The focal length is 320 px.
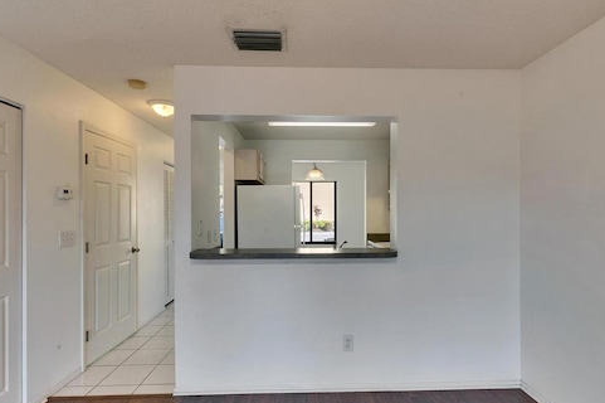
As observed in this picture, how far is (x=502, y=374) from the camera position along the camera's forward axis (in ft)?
7.55

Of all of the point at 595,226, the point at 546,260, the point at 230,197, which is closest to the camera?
the point at 595,226

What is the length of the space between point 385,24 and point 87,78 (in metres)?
2.20

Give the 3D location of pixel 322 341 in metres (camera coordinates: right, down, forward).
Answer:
(0.14, 0.99, 2.28)

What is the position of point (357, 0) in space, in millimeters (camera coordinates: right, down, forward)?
(265, -956, 1563)

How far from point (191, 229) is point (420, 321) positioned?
175cm

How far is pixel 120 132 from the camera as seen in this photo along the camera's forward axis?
3.14m

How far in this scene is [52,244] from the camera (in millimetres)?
2298

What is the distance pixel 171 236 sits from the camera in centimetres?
434

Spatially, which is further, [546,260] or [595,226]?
[546,260]

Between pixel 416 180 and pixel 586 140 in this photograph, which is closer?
pixel 586 140

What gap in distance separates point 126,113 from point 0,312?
6.66 feet

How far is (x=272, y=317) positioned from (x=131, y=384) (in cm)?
119

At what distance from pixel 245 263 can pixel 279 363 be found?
74 centimetres

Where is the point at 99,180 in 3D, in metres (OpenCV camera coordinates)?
(-1.76, -0.18, 2.84)

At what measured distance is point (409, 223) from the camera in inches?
91.0

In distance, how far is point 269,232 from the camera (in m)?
3.76

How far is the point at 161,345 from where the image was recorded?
10.1 ft

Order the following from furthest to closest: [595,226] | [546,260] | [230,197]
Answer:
1. [230,197]
2. [546,260]
3. [595,226]

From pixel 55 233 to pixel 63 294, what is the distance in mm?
456

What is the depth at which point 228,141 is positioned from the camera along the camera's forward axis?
12.2ft

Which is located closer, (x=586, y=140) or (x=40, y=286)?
(x=586, y=140)

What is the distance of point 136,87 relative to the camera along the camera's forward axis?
261cm
